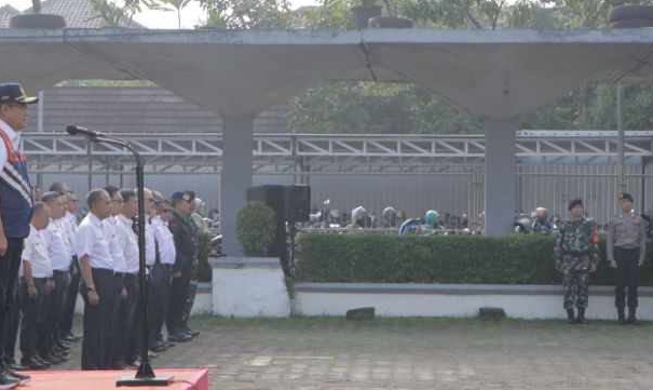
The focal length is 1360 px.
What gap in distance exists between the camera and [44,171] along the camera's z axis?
25.4m

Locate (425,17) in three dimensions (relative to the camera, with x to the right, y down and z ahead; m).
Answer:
(2.77, -4.93, 37.77)

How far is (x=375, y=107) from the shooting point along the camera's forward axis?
4107 cm

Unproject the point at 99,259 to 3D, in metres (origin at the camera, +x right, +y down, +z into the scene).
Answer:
(-2.24, 0.64, 13.44)

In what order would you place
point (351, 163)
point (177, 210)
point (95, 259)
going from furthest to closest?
point (351, 163)
point (177, 210)
point (95, 259)

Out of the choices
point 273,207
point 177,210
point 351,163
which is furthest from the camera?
point 351,163

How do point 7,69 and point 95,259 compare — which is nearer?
point 95,259

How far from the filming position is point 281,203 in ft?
66.9

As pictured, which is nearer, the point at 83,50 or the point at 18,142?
the point at 18,142

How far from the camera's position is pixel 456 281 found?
20.4 m

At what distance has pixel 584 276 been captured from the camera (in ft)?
64.5

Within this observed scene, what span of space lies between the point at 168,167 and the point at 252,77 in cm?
1032

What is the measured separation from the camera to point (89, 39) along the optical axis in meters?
19.0

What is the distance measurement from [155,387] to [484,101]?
13.5 metres

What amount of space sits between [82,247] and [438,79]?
28.4ft

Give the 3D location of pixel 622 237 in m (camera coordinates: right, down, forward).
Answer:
(4.22, 0.60, 19.57)

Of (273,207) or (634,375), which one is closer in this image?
(634,375)

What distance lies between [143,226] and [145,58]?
12.1 metres

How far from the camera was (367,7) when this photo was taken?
2176 cm

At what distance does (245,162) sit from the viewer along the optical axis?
69.8ft

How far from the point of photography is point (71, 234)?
15.2m

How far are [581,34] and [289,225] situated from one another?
5.29m

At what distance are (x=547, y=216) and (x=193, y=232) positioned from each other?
8.91 meters
